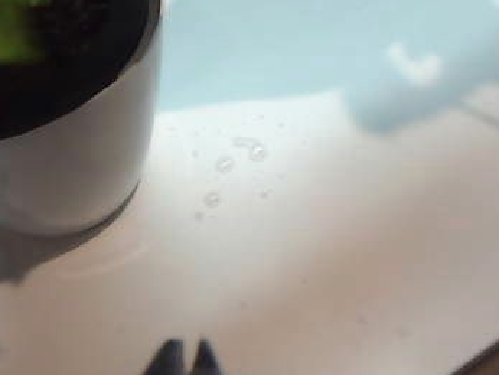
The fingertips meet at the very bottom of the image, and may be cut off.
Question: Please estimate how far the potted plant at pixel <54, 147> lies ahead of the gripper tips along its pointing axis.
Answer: about 15.0 centimeters

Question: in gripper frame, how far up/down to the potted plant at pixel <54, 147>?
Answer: down: 6.0 centimeters

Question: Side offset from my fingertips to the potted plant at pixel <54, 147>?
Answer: left: 7.0 centimeters

